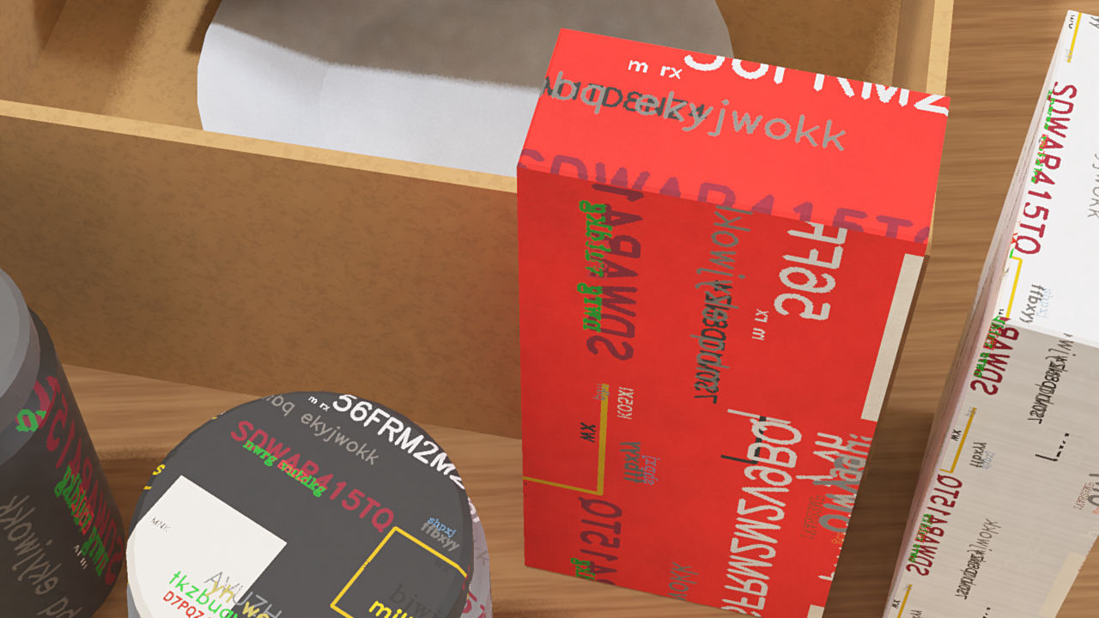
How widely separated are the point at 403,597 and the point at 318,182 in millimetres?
127

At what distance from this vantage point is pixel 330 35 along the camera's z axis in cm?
64.0

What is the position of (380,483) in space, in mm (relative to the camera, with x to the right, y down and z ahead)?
(-37, 38, 406)

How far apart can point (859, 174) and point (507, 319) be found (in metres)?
0.149

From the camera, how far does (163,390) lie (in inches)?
22.39

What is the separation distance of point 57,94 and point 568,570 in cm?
24.9

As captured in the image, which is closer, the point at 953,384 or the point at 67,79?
the point at 953,384

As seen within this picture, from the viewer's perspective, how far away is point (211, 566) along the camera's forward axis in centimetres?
39.4

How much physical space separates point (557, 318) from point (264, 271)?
117 millimetres

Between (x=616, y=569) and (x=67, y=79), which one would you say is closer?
(x=616, y=569)

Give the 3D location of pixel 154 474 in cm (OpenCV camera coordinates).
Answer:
(-8.7, 3.6, 40.8)

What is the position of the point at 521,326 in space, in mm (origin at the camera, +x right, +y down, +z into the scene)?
(-7, 4, 433)

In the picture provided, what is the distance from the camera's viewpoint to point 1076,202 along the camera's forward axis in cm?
38.9

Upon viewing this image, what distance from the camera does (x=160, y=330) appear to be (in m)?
0.547

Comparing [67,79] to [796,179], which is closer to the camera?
[796,179]

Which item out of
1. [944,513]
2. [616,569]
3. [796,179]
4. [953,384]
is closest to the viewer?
[796,179]

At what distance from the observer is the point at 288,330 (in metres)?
0.533

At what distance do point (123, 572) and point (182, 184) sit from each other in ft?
0.400

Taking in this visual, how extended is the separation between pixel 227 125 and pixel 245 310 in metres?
0.095

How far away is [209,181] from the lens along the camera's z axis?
0.481 metres

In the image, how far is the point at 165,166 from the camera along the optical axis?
1.572ft

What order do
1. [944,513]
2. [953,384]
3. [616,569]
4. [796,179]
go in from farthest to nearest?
[616,569] → [953,384] → [944,513] → [796,179]

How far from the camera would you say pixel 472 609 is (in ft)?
1.339
